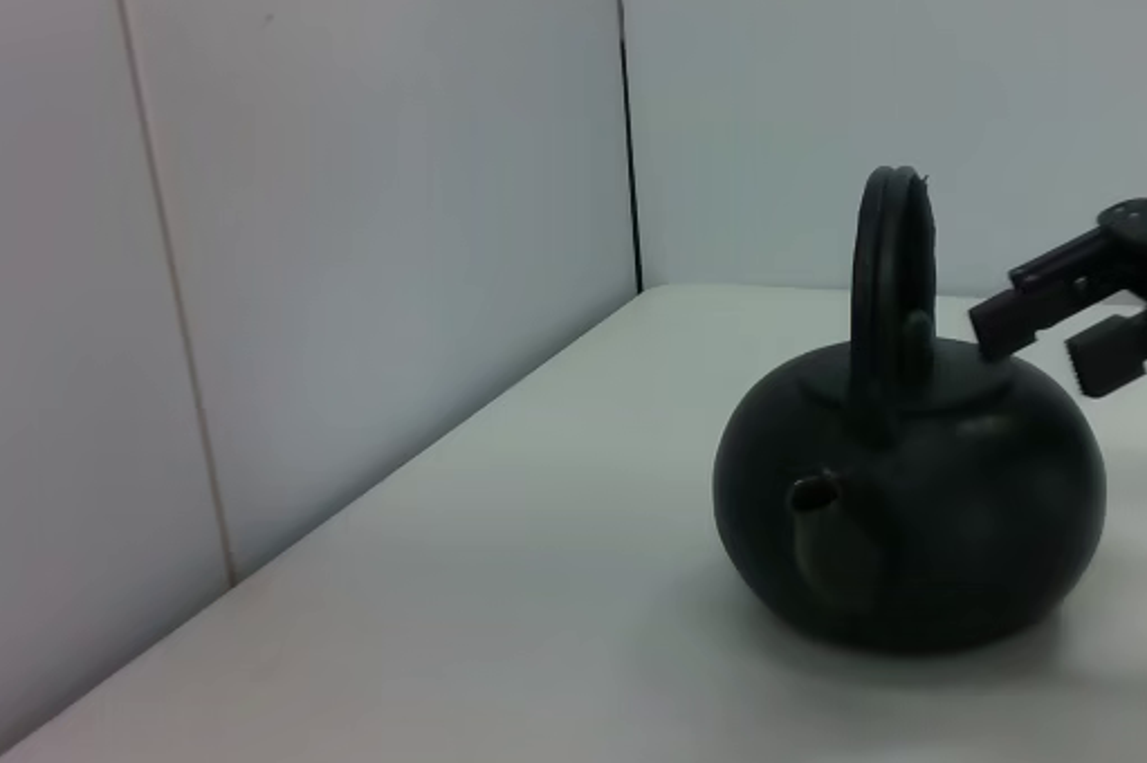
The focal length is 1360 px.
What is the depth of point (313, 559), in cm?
57.4
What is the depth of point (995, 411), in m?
0.452
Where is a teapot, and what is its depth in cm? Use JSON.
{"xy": [910, 485], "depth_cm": 43.5}
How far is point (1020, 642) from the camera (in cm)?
47.2
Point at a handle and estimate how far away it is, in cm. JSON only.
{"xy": [896, 277], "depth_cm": 42.9}
